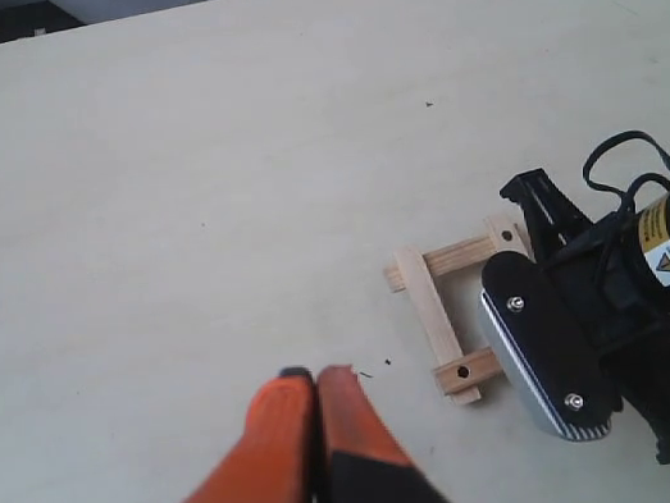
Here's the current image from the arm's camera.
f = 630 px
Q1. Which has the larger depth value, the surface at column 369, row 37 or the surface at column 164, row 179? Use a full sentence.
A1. When the surface at column 369, row 37 and the surface at column 164, row 179 are compared by camera distance, the farther is the surface at column 369, row 37.

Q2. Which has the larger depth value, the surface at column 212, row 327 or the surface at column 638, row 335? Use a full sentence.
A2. When the surface at column 212, row 327 and the surface at column 638, row 335 are compared by camera distance, the farther is the surface at column 212, row 327.

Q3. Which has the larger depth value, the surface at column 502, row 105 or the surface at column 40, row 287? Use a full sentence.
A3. When the surface at column 502, row 105 and the surface at column 40, row 287 are compared by camera distance, the farther is the surface at column 502, row 105.

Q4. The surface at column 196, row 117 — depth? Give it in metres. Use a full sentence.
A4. In this image, the depth of the surface at column 196, row 117 is roughly 0.549 metres.

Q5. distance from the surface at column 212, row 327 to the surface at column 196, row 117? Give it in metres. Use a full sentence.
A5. Going straight from the surface at column 212, row 327 to the surface at column 196, row 117 covers 0.202 metres.

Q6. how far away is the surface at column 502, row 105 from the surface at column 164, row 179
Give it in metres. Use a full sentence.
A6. A straight line from the surface at column 164, row 179 to the surface at column 502, row 105 would be 0.297 metres long.

